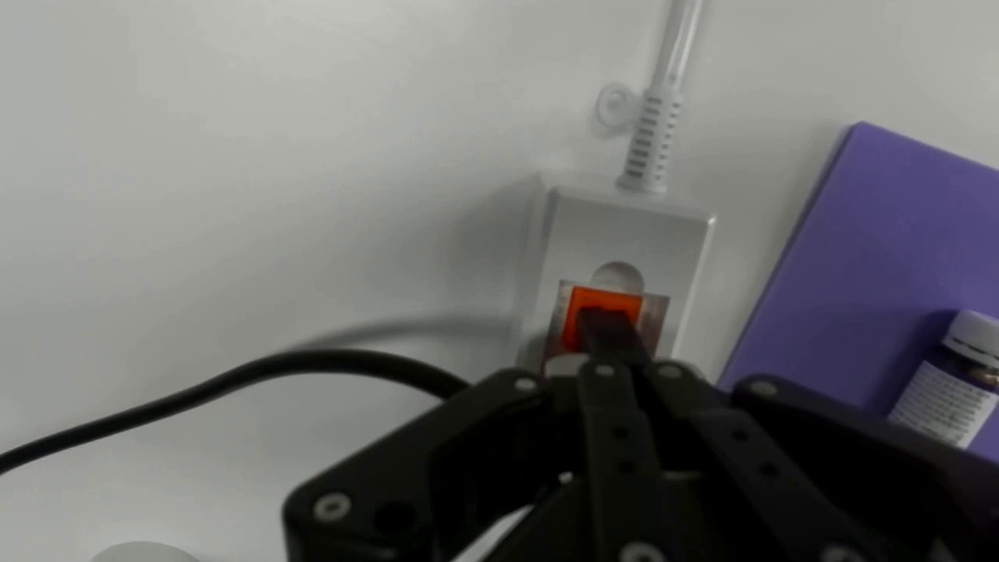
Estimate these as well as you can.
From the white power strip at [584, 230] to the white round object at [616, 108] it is 2 inches.
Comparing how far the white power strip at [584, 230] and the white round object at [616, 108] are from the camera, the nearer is the white power strip.
